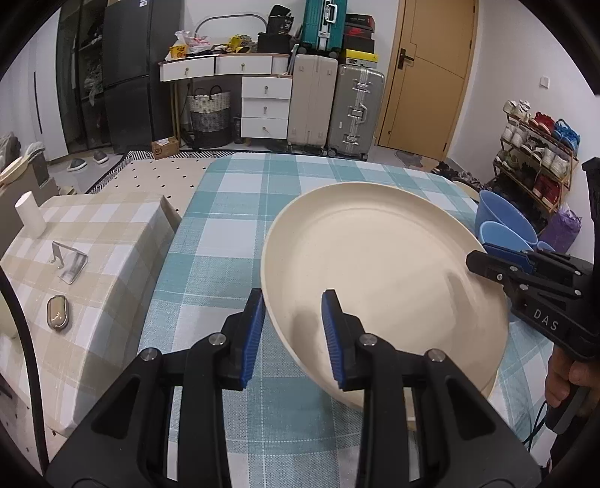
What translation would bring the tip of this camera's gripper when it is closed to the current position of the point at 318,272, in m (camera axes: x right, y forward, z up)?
(0.020, 0.054, 0.003)

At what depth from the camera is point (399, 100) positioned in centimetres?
201.5

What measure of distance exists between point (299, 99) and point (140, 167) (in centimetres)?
143.1

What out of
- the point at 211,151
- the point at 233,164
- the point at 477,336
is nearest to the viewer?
the point at 477,336

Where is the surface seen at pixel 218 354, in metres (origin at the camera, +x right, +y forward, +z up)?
(-0.027, 0.071, -0.043)

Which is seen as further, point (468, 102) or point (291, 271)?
point (468, 102)

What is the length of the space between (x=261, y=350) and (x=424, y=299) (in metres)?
0.173

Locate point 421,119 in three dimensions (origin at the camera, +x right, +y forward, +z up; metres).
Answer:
(1.477, 2.139, 1.320)

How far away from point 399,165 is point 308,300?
7.591ft

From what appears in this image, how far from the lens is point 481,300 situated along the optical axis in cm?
16.2

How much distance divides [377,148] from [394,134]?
10.89 inches

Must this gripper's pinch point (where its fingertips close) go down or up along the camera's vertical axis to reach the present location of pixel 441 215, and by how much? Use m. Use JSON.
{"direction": "up", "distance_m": 0.056}

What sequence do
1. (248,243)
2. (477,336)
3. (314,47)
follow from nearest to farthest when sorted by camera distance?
(477,336)
(248,243)
(314,47)

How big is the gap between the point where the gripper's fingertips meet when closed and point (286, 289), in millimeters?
37

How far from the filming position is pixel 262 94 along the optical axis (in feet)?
5.098

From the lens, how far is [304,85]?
1510 millimetres

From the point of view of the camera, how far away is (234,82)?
5.715ft

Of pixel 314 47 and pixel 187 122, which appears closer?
pixel 314 47

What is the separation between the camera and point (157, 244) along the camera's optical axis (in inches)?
21.08

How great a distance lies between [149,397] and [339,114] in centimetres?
194.3

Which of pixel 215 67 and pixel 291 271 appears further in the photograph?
pixel 215 67

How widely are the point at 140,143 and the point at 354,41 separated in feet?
6.983

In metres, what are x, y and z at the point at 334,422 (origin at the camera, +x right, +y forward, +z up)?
(0.040, 0.167, -0.184)

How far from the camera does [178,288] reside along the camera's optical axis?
26.6 centimetres

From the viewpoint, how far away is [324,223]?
216 millimetres

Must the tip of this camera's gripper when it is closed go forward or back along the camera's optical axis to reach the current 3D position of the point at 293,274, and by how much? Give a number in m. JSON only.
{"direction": "forward", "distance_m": 0.047}

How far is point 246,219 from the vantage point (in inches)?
15.18
